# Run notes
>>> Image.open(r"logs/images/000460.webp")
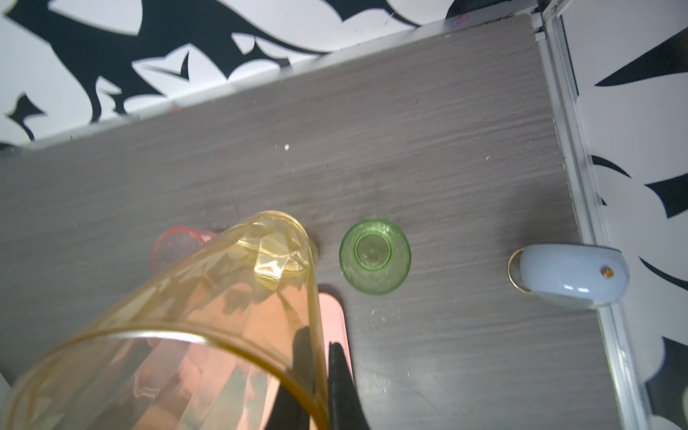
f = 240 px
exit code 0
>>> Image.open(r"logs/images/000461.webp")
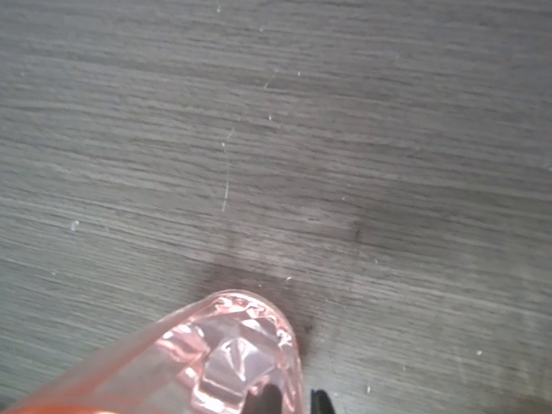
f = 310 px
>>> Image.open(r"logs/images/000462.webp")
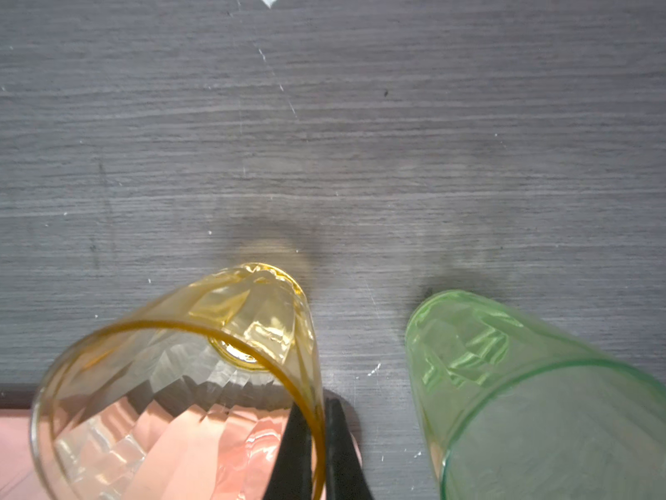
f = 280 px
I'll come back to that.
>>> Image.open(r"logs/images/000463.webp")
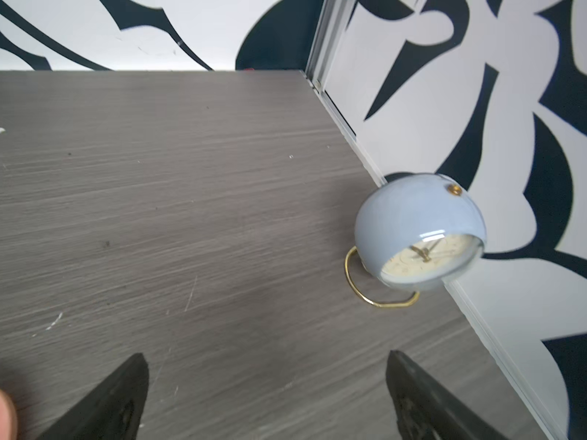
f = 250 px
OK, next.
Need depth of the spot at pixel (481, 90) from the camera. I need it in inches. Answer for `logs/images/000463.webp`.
Estimated at 10.6 in.

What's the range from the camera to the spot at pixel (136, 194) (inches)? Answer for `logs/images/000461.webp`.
Roughly 6.2 in from the viewpoint.

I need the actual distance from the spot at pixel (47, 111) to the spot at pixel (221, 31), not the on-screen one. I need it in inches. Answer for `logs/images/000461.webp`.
Around 3.8 in.

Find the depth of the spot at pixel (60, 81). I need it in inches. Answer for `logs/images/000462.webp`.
I'd say 6.0 in.

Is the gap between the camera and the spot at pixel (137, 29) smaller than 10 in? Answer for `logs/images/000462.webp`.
yes

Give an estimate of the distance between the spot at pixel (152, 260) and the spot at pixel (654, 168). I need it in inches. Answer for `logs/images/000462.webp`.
It's about 11.9 in.

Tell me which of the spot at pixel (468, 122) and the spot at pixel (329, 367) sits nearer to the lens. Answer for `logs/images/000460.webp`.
It looks like the spot at pixel (329, 367) is nearer.

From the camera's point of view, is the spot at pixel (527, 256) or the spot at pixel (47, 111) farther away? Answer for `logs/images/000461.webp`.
The spot at pixel (47, 111) is the farther one.

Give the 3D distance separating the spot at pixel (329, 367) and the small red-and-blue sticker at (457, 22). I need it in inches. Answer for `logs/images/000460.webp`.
They're about 19.4 in apart.

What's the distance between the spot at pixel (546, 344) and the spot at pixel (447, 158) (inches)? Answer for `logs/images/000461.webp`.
approx 3.3 in

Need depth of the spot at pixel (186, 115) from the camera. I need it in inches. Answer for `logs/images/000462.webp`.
6.1 in.

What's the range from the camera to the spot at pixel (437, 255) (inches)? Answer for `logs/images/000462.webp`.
Close to 6.8 in.

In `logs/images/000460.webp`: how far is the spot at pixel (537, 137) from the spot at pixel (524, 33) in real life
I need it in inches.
About 5.7 in apart.

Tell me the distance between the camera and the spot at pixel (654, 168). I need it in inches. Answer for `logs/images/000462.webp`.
Roughly 6.5 in.

